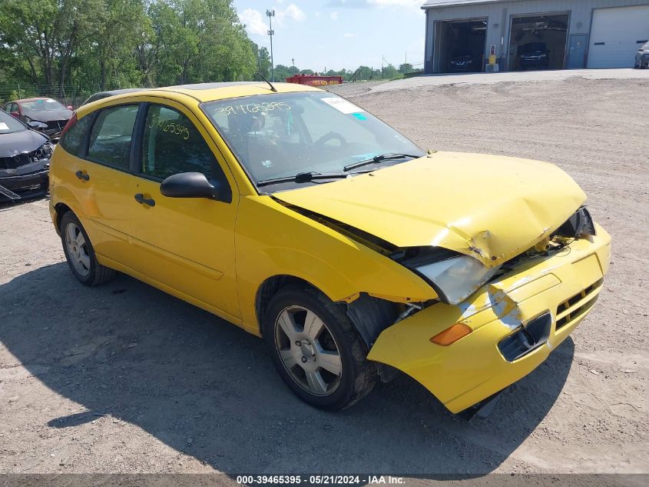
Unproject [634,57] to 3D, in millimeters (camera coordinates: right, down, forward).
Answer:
(17237, -10351, 30234)

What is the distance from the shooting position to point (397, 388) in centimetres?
344

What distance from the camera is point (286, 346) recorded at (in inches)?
132

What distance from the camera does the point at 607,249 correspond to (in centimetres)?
348

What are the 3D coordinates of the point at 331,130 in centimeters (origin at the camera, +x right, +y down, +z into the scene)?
(5, -86, 413)

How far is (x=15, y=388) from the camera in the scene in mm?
3734

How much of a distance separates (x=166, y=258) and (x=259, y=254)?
3.57ft

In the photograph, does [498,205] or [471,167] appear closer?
[498,205]

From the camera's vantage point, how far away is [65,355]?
4.12 meters

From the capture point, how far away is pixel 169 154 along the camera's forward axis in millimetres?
3986

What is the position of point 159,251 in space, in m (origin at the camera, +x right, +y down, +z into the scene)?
(-1.23, 0.06, 4.06)

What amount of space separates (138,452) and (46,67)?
50.4 metres

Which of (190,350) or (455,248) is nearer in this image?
(455,248)

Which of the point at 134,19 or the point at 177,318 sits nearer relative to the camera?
the point at 177,318

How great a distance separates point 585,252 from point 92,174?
389 centimetres

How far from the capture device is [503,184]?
10.9 ft

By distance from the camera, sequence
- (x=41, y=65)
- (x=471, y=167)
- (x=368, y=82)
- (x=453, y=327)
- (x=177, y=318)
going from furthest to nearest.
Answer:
1. (x=41, y=65)
2. (x=368, y=82)
3. (x=177, y=318)
4. (x=471, y=167)
5. (x=453, y=327)

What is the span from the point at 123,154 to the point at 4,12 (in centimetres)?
4316

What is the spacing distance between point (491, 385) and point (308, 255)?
114 centimetres

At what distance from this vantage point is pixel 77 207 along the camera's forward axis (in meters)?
4.99

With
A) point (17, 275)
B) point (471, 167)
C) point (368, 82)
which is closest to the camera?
point (471, 167)

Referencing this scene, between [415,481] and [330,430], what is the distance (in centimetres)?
59

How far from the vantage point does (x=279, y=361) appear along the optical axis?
11.2 ft
